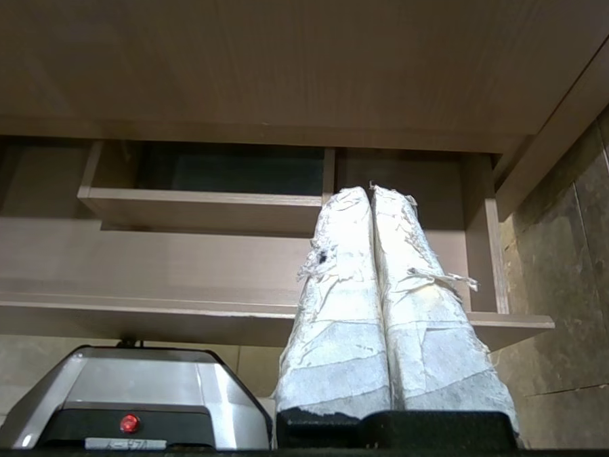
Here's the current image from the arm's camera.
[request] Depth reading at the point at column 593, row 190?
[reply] 57.7 cm
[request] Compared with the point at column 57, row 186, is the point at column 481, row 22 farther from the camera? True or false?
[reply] false
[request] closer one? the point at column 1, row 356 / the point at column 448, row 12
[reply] the point at column 448, row 12
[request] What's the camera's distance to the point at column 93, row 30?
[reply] 47.6 cm
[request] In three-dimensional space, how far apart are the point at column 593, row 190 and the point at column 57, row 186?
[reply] 90.3 cm
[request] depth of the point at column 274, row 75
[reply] 52.0 cm
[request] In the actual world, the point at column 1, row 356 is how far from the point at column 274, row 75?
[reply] 89.1 cm
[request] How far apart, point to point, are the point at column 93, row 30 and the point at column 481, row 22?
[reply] 40.9 cm
